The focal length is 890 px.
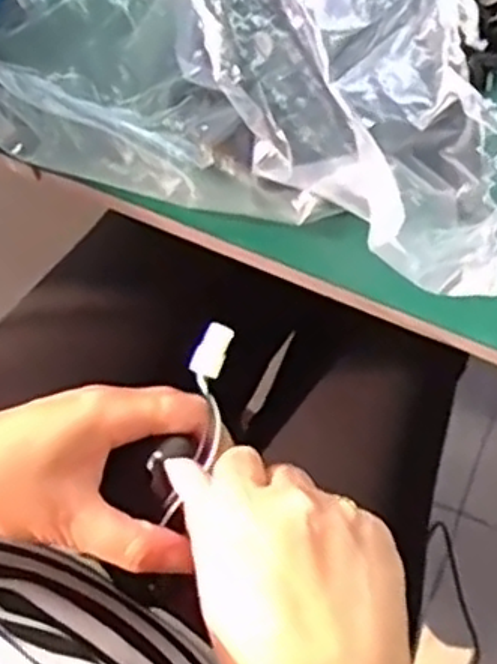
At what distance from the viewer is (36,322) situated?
557 millimetres

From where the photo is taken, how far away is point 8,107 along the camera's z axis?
0.400 meters

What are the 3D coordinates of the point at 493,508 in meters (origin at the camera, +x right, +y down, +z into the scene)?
(0.311, 0.223, 1.147)

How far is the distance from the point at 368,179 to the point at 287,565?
15.3cm

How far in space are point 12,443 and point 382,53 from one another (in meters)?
0.226

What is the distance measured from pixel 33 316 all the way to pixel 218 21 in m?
0.250

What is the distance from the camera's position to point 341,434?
571 millimetres

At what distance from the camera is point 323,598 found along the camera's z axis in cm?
33.4

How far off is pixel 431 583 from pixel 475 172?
0.861m

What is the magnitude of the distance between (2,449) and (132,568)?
2.99 inches

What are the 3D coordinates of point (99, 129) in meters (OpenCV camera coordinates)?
(-0.069, -0.093, 0.404)

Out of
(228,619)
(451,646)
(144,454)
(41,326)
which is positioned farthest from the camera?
(451,646)

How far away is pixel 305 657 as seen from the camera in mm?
328

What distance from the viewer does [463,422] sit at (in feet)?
3.774

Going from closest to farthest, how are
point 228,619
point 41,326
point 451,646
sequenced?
point 228,619, point 41,326, point 451,646

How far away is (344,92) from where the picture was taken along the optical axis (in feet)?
1.086

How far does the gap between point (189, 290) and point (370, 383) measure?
0.132 m

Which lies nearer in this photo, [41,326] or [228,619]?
[228,619]

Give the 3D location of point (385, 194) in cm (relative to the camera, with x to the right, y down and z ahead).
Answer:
(5.5, -5.5, 35.5)

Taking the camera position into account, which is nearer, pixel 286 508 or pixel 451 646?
pixel 286 508

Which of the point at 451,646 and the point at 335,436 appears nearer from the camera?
the point at 335,436

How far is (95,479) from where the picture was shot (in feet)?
1.278

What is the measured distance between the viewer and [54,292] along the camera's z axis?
1.861 ft
